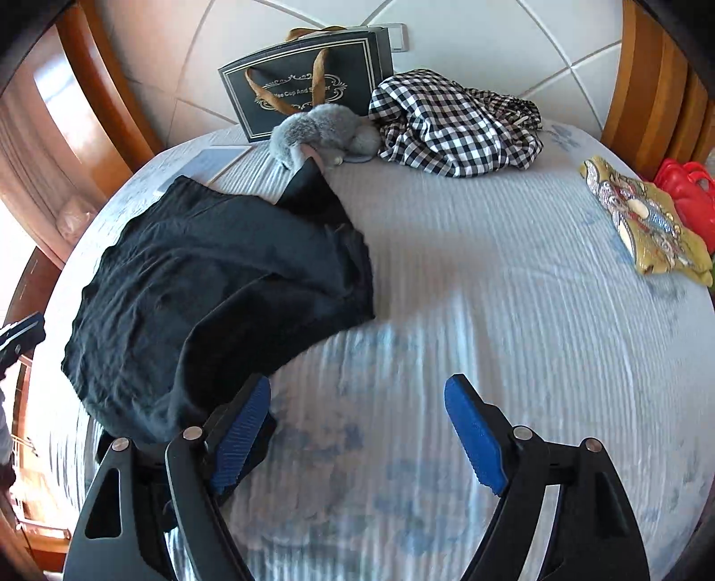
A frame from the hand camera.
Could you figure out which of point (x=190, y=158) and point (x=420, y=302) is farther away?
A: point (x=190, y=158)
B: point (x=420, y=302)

A: point (x=190, y=158)

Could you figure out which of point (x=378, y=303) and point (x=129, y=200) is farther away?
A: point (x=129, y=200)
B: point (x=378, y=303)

A: point (x=129, y=200)

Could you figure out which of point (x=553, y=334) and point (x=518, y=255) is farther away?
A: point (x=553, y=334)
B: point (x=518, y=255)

B: point (x=518, y=255)

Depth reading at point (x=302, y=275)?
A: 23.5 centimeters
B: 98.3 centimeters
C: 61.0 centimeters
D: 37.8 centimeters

A: 23.5 centimeters

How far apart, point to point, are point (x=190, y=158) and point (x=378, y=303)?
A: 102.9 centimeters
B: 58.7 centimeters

B: 58.7 centimeters

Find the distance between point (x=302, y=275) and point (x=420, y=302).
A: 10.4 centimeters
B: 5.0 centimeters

A: 10.4 centimeters

